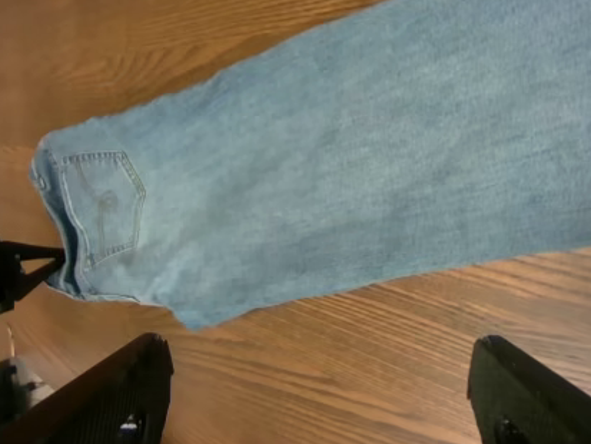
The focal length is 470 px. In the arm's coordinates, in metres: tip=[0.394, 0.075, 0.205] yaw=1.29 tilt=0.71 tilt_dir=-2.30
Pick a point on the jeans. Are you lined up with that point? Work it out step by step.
Jeans: pixel (528, 112)
Spot straight below the gripper: (553, 209)
Error right in the picture: about -0.017 m
Error up in the picture: about 0.054 m
Picture right, in the arm's axes = (cos(yaw), sin(yaw)) = (cos(1.29), sin(1.29)) = (0.277, 0.961)
Picture up, in the arm's axes = (-sin(yaw), cos(yaw)) = (-0.961, 0.277)
Move = error right * picture right + error up * picture up = -0.017 * (0.277, 0.961) + 0.054 * (-0.961, 0.277) = (-0.057, -0.001) m
Goal = tip + move = (0.394, 0.075) + (-0.057, -0.001) = (0.337, 0.074) m
Distance to move = sqrt((-0.057)^2 + (-0.001)^2) = 0.057 m
Lined up (within 0.02 m)? 0.057 >= 0.02, so no
